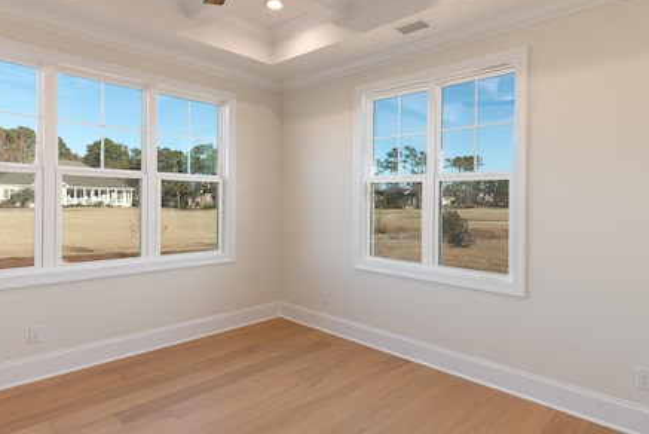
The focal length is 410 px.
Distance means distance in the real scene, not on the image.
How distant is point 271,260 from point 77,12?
283 cm

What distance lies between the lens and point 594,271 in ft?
8.40

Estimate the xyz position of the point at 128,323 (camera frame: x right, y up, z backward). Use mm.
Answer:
(-1714, -945, -3677)

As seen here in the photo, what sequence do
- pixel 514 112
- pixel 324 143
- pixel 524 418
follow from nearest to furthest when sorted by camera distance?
pixel 524 418
pixel 514 112
pixel 324 143

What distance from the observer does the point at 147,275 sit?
383 centimetres

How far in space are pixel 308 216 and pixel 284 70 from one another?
153 centimetres

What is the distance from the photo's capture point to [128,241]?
382 cm

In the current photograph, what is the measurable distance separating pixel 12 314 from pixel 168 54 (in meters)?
2.47

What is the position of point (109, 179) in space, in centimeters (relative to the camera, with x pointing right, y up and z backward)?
(-184, 31, -367)

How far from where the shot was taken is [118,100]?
3746mm

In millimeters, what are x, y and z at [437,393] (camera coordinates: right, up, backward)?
(828, -1291, -2917)

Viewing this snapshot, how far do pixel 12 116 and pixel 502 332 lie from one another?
395cm

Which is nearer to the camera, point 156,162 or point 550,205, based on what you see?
point 550,205

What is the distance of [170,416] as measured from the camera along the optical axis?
262cm

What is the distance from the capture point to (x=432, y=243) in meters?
3.53

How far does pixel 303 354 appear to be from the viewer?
3.66 meters

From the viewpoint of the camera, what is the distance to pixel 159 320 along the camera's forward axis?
3.87 metres

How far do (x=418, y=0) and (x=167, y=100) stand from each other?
2.42 meters

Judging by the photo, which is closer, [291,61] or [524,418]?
[524,418]

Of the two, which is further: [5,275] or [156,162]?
[156,162]

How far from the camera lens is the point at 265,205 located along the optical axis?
4.77 metres

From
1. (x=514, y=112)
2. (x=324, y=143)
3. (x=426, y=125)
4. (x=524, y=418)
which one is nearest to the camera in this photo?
(x=524, y=418)

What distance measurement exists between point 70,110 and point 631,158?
13.3 ft
